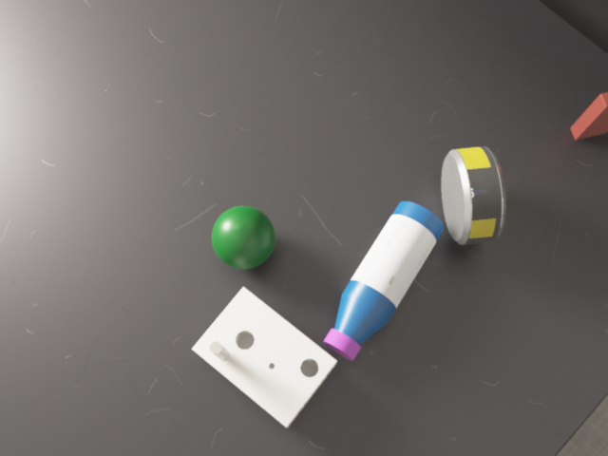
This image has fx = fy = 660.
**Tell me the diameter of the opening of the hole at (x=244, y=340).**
roughly 1.6 cm

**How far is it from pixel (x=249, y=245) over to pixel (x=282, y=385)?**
roughly 12.0 cm

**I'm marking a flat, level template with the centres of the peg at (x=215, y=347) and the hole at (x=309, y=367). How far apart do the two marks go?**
roughly 7.2 cm

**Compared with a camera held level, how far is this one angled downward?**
roughly 73°

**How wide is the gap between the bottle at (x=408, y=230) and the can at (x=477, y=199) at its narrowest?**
roughly 0.8 cm

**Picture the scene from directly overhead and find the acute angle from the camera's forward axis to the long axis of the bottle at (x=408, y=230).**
roughly 33°

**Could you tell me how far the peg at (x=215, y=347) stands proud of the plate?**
roughly 5.7 cm

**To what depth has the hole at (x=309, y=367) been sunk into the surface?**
roughly 1.9 cm

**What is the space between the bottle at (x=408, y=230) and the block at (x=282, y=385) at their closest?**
roughly 0.7 cm

